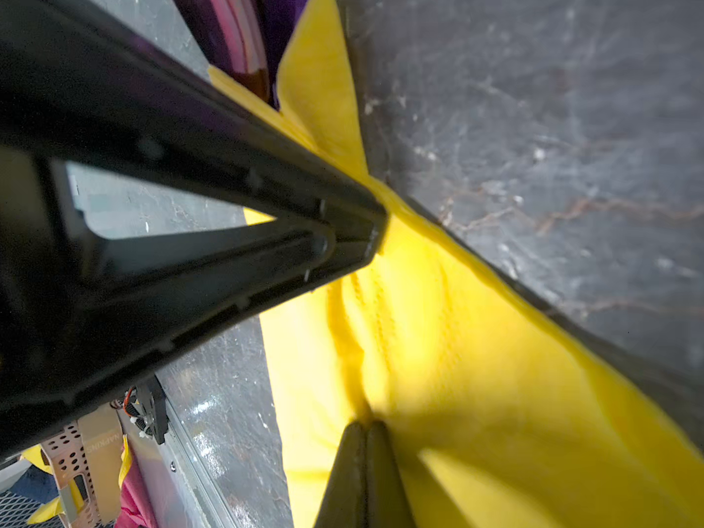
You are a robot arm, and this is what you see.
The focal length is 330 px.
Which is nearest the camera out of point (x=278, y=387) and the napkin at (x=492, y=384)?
It's the napkin at (x=492, y=384).
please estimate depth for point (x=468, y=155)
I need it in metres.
0.063 m, roughly.
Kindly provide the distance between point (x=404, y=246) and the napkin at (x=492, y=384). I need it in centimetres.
About 3.2 cm, straight-line.
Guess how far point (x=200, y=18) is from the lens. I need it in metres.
Approximately 0.092 m.
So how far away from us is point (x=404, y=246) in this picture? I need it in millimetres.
Maybe 74 mm.
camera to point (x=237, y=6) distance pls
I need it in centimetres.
8.6 cm from the camera.
